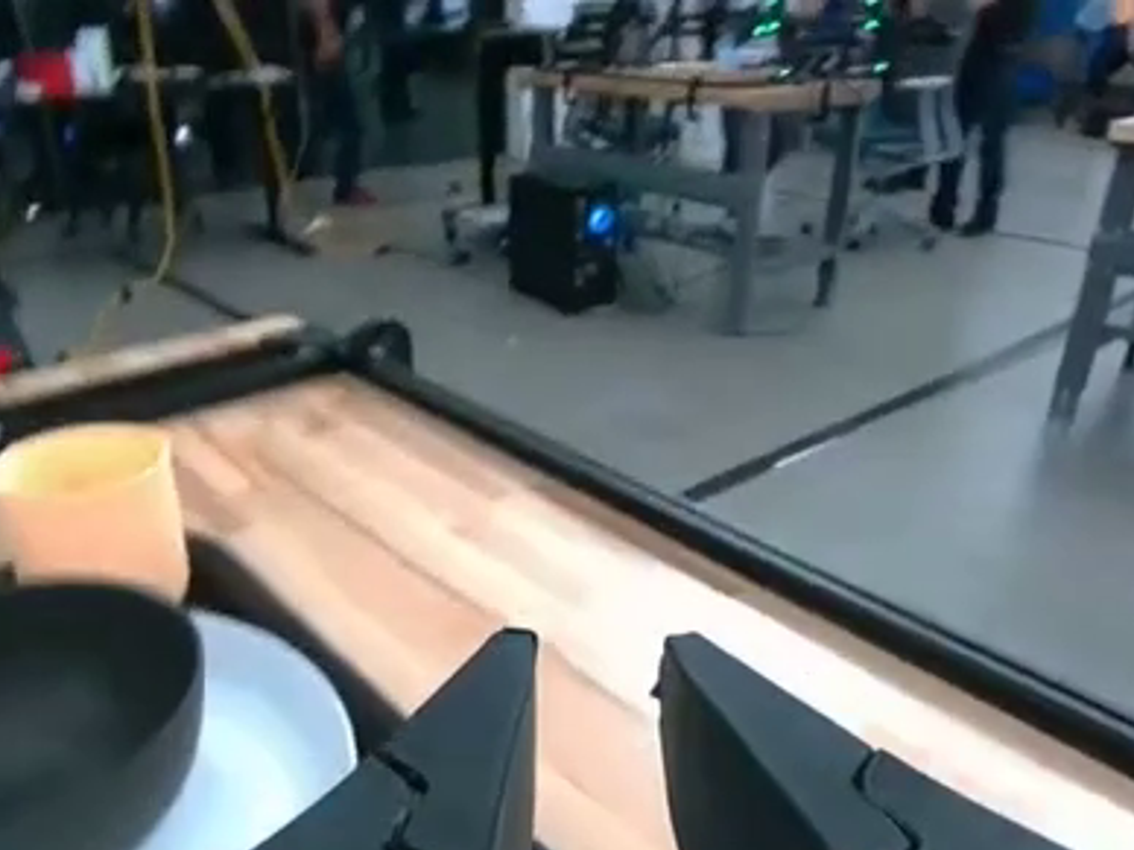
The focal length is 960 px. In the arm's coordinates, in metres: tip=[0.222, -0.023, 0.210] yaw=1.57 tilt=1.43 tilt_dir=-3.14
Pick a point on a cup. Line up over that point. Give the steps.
Cup: at (89, 506)
Going straight down, the gripper lands: below the picture
Gap right in the picture ≈ -0.223 m
Gap up in the picture ≈ 0.308 m
Picture right, in the arm's axes = (cos(yaw), sin(yaw)) = (cos(1.57), sin(1.57)) = (0.001, 1.000)
Picture up, in the arm's axes = (-sin(yaw), cos(yaw)) = (-1.000, 0.001)
Move = gap right × picture right + gap up × picture up = -0.223 × (0.001, 1.000) + 0.308 × (-1.000, 0.001) = (-0.308, -0.223) m
Target = tip + move = (0.222, -0.023) + (-0.308, -0.223) = (-0.086, -0.246) m
Length of the move = √((-0.308)² + (-0.223)²) = 0.380 m
Lined up already (within 0.02 m)? 0.380 ≥ 0.02, so no
